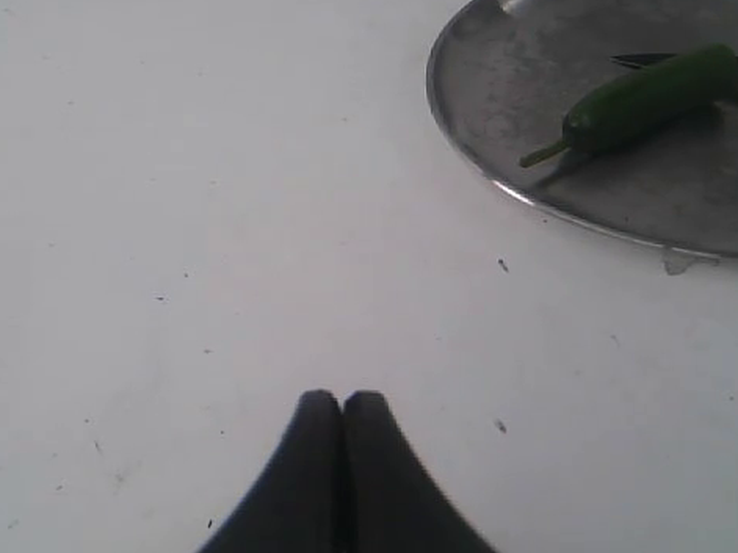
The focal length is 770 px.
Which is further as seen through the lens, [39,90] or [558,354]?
[39,90]

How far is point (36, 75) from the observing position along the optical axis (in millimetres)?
446

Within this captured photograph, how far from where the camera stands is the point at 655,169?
347 mm

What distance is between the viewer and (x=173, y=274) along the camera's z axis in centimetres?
31.8

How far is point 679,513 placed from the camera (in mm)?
236

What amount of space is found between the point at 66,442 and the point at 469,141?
0.22 meters

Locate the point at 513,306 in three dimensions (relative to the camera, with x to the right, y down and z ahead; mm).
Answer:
(54, 11, 296)

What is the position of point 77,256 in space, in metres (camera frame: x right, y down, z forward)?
(-0.127, -0.009, 0.330)

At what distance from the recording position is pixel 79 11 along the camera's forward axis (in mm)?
507

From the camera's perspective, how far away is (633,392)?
0.27 m

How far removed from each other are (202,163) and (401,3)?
191mm

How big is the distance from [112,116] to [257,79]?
0.271 feet

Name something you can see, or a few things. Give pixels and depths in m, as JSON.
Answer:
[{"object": "plate", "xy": [522, 190], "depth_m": 0.336}]

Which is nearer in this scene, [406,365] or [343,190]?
[406,365]

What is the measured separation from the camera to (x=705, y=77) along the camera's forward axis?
1.172 feet

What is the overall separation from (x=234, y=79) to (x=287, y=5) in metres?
0.09

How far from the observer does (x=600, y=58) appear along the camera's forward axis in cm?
41.1
